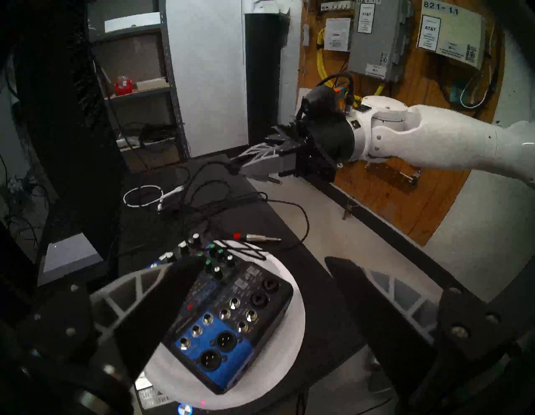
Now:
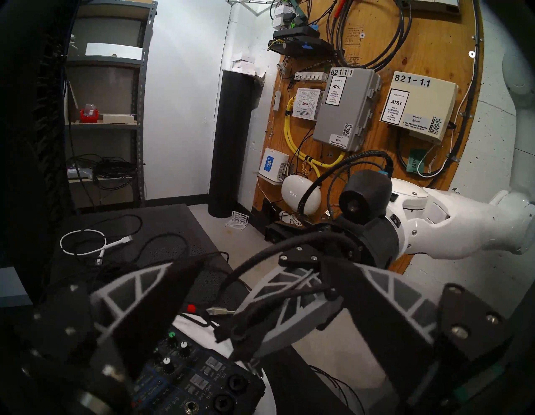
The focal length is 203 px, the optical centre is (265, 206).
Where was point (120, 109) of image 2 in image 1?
[150, 75]
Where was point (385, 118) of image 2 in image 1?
[421, 44]
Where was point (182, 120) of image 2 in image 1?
[212, 73]
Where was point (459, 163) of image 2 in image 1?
[499, 94]
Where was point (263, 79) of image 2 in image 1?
[287, 15]
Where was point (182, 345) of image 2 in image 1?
[229, 258]
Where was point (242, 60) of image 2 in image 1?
[263, 0]
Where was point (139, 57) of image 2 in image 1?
[158, 21]
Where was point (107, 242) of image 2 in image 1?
[163, 193]
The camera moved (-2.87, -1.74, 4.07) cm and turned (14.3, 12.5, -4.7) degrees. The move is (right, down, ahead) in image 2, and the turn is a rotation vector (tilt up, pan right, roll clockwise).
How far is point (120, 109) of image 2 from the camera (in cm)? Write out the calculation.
In image 1: (150, 75)
Lens distortion: too large to triangulate
Estimated depth ≈ 123.3 cm
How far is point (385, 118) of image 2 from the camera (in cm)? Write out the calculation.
In image 1: (421, 44)
Lens distortion: too large to triangulate
Estimated depth ≈ 79.1 cm
